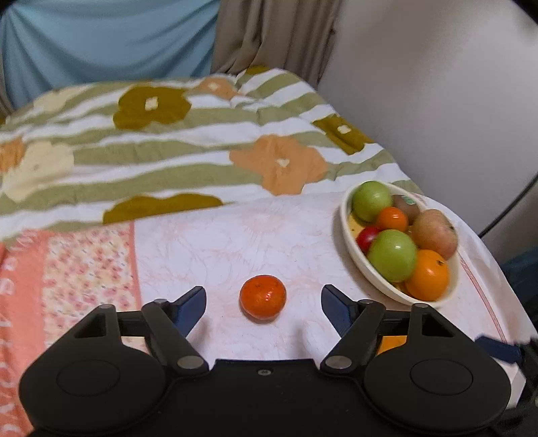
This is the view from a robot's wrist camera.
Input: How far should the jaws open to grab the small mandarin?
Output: My estimate is 0.039 m.
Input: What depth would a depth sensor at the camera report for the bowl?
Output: Its depth is about 0.256 m.
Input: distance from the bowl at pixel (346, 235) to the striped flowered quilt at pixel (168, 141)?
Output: 0.559 m or so.
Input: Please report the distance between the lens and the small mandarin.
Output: Estimated at 0.195 m.
